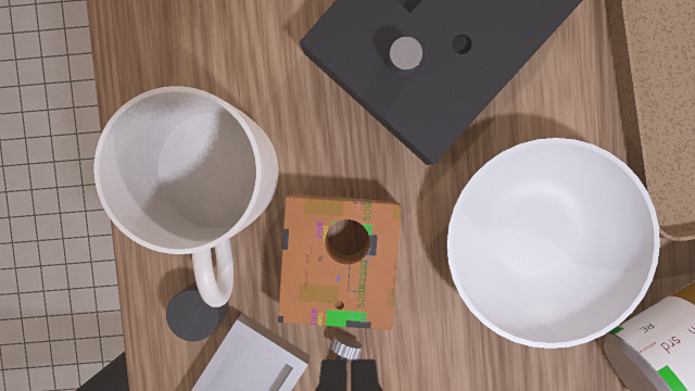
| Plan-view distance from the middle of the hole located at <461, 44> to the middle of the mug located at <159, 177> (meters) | 0.17 metres |
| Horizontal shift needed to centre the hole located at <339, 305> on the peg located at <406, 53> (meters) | 0.15 metres |
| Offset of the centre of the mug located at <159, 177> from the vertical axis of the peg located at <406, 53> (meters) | 0.13 metres |
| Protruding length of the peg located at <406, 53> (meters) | 0.02 metres |
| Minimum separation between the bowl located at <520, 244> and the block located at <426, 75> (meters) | 0.02 metres |
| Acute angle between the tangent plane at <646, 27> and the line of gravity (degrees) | 90° |
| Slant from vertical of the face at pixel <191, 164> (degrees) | 90° |
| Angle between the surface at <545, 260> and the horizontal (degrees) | 0° |
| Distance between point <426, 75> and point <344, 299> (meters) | 0.14 metres |
